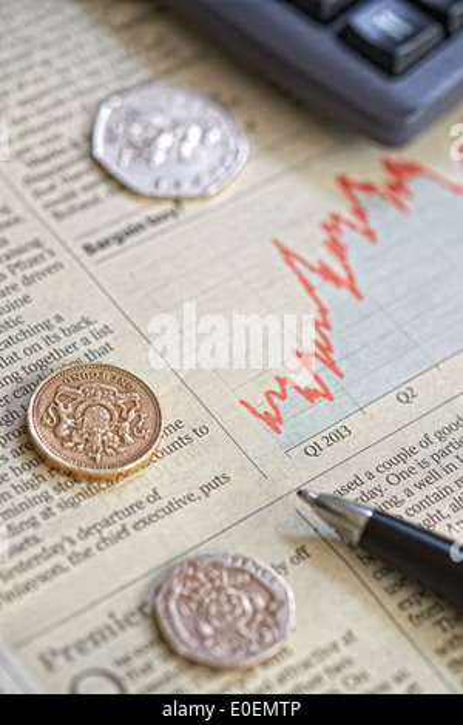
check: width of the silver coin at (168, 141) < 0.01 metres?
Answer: nope
